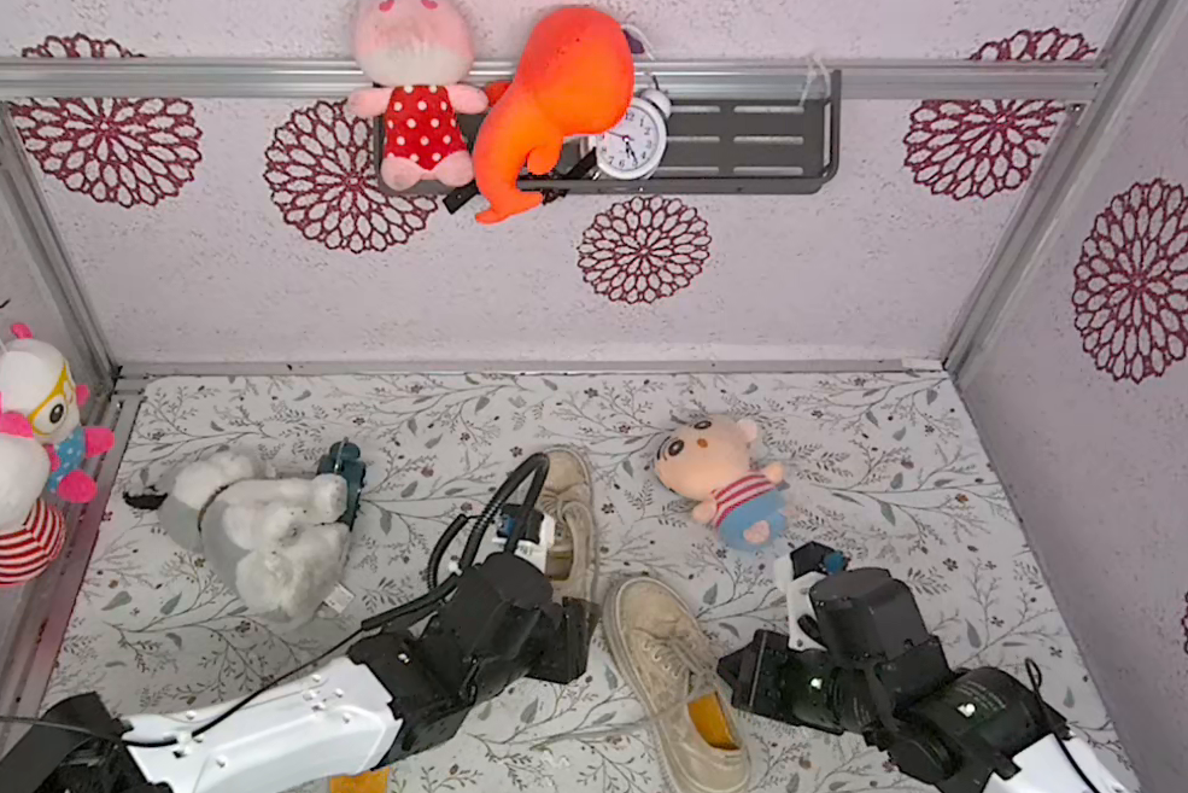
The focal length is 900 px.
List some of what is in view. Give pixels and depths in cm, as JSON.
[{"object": "white alarm clock", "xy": [636, 149], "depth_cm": 91.9}, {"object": "white plush yellow glasses", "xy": [30, 391], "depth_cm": 95.1}, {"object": "doll plush striped shirt", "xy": [708, 461], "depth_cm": 104.8}, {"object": "teal handheld device", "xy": [344, 458], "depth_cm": 102.1}, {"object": "pink frog plush red dress", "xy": [416, 36], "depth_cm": 83.5}, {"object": "orange plush toy", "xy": [572, 79], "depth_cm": 84.3}]
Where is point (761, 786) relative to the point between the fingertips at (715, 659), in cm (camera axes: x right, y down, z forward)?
6.2, 14.0, 6.9
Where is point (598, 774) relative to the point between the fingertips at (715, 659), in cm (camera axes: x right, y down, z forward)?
-9.6, 13.1, 7.7
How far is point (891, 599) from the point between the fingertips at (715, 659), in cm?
23.7
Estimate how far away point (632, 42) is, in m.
0.86
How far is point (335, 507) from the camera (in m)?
0.96
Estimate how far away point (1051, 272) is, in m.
1.08
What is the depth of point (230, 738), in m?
0.50
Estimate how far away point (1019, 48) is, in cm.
95.0
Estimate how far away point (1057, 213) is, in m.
1.06
